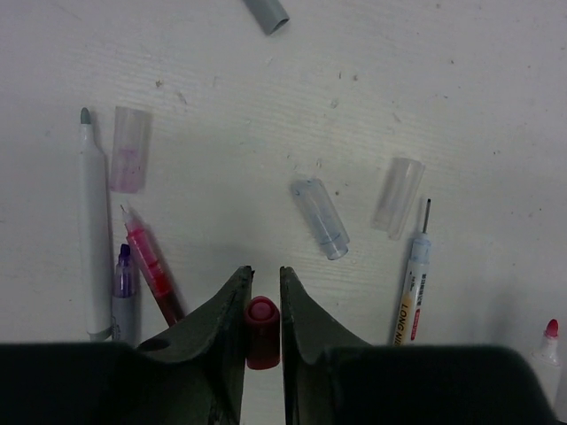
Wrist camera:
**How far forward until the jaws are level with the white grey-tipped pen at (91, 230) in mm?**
approximately 21 mm

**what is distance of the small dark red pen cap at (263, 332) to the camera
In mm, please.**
approximately 113 mm

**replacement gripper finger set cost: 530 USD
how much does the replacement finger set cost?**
530 USD

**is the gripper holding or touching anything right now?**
There's a small dark red cap-like piece between its fingers.

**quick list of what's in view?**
uncapped pens, loose caps, pale tabletop, black gripper

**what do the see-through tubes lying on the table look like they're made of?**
They look like clear plastic.

